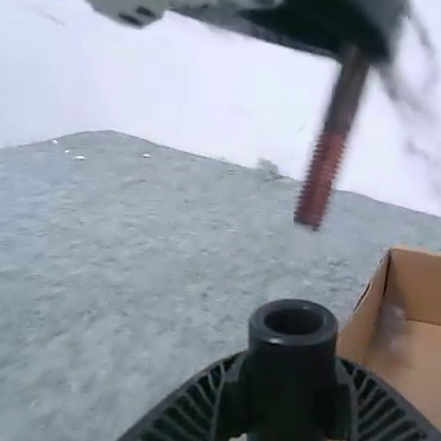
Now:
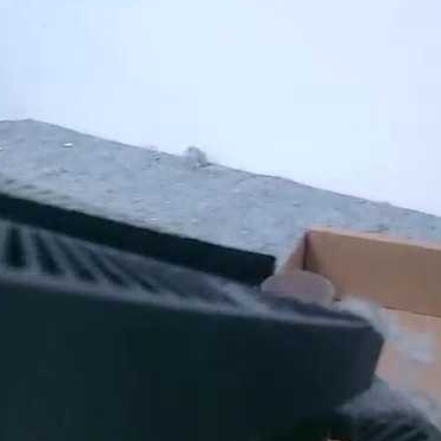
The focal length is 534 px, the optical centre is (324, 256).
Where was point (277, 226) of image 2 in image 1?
[350, 240]
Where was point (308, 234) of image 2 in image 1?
[391, 253]
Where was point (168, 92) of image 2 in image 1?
[243, 105]
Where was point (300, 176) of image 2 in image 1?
[371, 191]
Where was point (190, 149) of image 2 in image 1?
[262, 161]
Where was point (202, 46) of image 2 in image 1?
[280, 61]
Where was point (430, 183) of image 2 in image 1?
out of view
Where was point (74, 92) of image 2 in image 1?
[153, 104]
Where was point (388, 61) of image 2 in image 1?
out of view
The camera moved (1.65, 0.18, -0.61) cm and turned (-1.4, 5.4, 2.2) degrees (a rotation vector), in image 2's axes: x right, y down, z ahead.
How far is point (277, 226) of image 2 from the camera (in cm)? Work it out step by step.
Match in image 1: (350, 240)
Lens distortion: small
Corrected for the turn = (350, 240) rotated by (1.4, -5.4, -2.2) degrees = (299, 227)
Parallax in x = 299 - 277 = 22 px
Pixels from centre = 299 - 324 = -25 px
Depth = (focal length * move right - pixels from centre * move ahead) / parallax = (534 * 1.65 - (-25) * (-0.61)) / 22 = (881.1 - 15.25) / 22 = 865.85 / 22 = 39.4 cm
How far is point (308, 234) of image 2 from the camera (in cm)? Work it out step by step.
Match in image 1: (391, 253)
Lens distortion: small
Corrected for the turn = (391, 253) rotated by (1.4, -5.4, -2.2) degrees = (340, 238)
Parallax in x = 340 - 308 = 32 px
Pixels from centre = 340 - 324 = 16 px
Depth = (focal length * move right - pixels from centre * move ahead) / parallax = (534 * 1.65 - 16 * (-0.61)) / 32 = (881.1 - (-9.76)) / 32 = 890.86 / 32 = 27.8 cm
